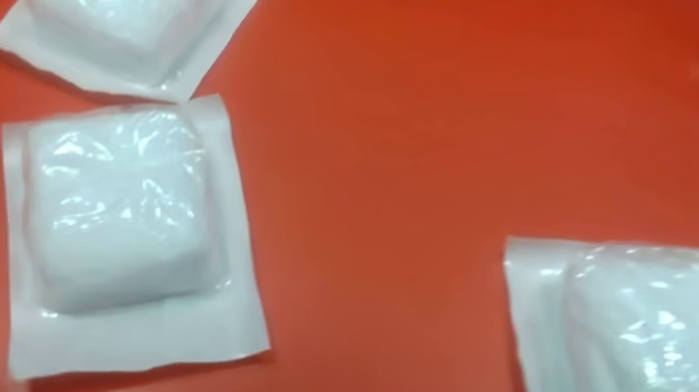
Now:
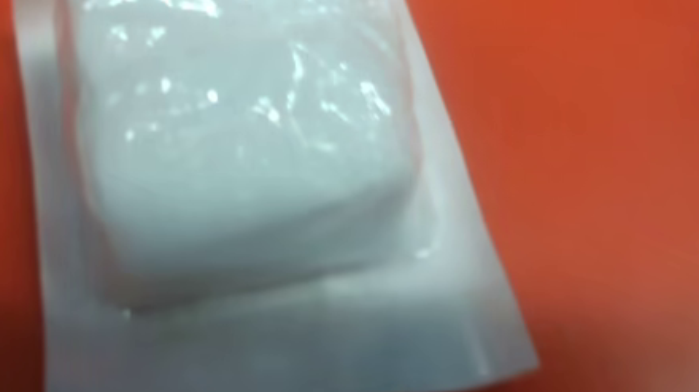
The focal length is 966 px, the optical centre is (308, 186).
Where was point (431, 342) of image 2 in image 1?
[216, 335]
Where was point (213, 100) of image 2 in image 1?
[101, 209]
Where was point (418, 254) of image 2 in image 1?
[216, 287]
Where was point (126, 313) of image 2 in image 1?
[55, 315]
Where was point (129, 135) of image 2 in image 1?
[56, 226]
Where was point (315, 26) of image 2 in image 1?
[160, 167]
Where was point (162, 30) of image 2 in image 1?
[77, 171]
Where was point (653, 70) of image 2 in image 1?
[370, 183]
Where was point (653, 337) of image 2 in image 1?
[337, 336]
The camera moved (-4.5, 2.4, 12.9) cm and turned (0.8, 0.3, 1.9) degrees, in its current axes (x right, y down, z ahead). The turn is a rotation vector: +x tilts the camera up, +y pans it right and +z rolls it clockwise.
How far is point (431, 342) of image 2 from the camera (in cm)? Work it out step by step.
In image 1: (216, 335)
Lens distortion: small
With the camera's turn undone = (216, 335) rotated by (-0.8, -0.3, -1.9) degrees = (216, 352)
Disparity in x = 216 − 431 = -215 px
Pixels from centre = 216 − 308 = -92 px
Depth = (focal length × move right − pixels from centre × move ahead) / disparity = (966 × (-4.5) − (-92) × 12.9) / (-215) = (-4347 − (-1186.8)) / (-215) = -3160.2 / (-215) = 14.7 cm
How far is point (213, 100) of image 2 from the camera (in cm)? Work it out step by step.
In image 1: (101, 209)
Lens distortion: small
With the camera's turn undone = (101, 209) rotated by (-0.8, -0.3, -1.9) degrees = (97, 229)
Disparity in y = 229 − 100 = 129 px
Pixels from centre = 229 − 186 = 43 px
Depth = (focal length × move down − pixels from centre × move ahead) / disparity = (966 × 2.4 − 43 × 12.9) / 129 = (2318.4 − 554.7) / 129 = 1763.7 / 129 = 13.7 cm
